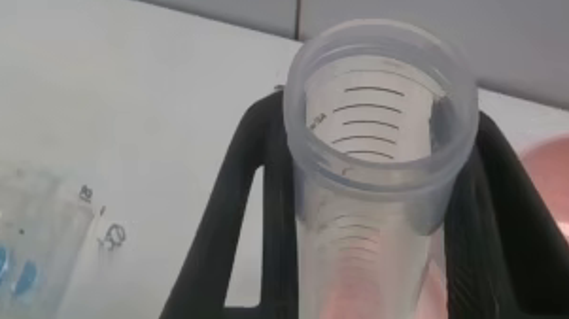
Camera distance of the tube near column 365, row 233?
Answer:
11.3 cm
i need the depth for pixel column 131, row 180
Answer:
45.3 cm
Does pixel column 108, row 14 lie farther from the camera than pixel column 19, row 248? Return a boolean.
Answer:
true
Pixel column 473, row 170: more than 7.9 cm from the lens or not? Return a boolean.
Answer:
true
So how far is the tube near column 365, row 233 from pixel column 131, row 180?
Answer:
36.3 cm
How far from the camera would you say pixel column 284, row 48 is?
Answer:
49.6 cm
